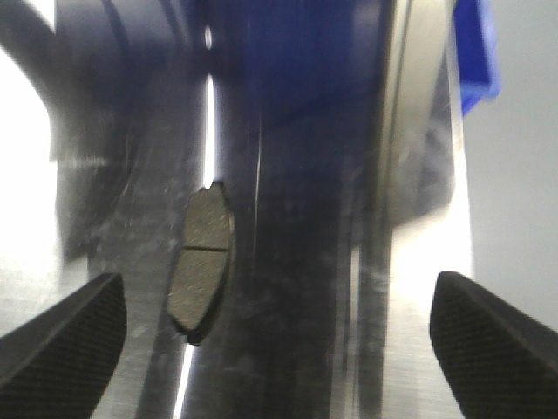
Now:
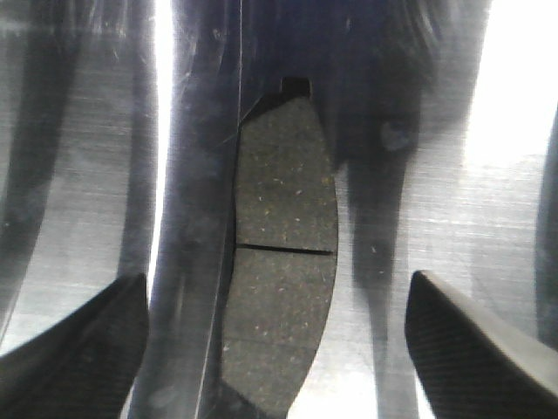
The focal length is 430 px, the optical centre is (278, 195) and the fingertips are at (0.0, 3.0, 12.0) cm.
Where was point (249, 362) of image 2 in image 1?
[181, 301]
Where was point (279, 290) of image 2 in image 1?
[198, 266]
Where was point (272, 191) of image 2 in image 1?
[199, 223]
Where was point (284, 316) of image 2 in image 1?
[199, 279]
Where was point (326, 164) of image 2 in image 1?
[223, 211]
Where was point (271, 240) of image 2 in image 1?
[196, 244]
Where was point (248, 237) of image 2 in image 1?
[186, 242]
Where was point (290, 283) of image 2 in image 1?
[203, 263]
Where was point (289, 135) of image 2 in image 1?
[208, 199]
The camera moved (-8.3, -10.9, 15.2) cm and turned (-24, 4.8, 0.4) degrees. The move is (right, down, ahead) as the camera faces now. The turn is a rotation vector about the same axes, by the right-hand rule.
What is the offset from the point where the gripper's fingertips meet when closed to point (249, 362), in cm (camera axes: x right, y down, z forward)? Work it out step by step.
In image 1: (181, 301)
Lens distortion: small
With the camera's turn undone = (181, 301) rotated by (24, -4.8, -0.4) degrees = (144, 119)
Parallax in y = 119 - 362 = -243 px
Pixels from centre = 119 - 195 = -76 px
Depth = (focal length * move down - pixels from centre * move ahead) / parallax = (430 * (-10.9) - (-76) * 15.2) / (-243) = (-4687 - (-1155.2)) / (-243) = -3531.8 / (-243) = 14.5 cm
Right of the camera = (x - centre x) * depth / focal length = (249 - 278) * 14.5 / 430 = -1.0 cm
Down from the camera = (y - centre y) * depth / focal length = (362 - 195) * 14.5 / 430 = 5.6 cm
From the fingertips = (right, down, depth) - fingertips = (-1.0, 5.6, 14.5) - (0.0, 3.0, 12.0) = (-1.0, 2.6, 2.5) cm
Between the fingers? no
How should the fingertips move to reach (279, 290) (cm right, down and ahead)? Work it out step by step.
In image 1: (198, 266)
Lens distortion: small
With the camera's turn undone = (198, 266) rotated by (24, -4.8, -0.4) degrees = (157, 83)
Parallax in y = 83 - 290 = -207 px
Pixels from centre = 83 - 195 = -112 px
Depth = (focal length * move down - pixels from centre * move ahead) / parallax = (430 * (-10.9) - (-112) * 15.2) / (-207) = (-4687 - (-1702.4)) / (-207) = -2984.6 / (-207) = 14.4 cm
Right of the camera = (x - centre x) * depth / focal length = (279 - 278) * 14.4 / 430 = 0.0 cm
Down from the camera = (y - centre y) * depth / focal length = (290 - 195) * 14.4 / 430 = 3.2 cm
From the fingertips = (right, down, depth) - fingertips = (0.0, 3.2, 14.4) - (0.0, 3.0, 12.0) = (0.0, 0.2, 2.4) cm
Between the fingers? no
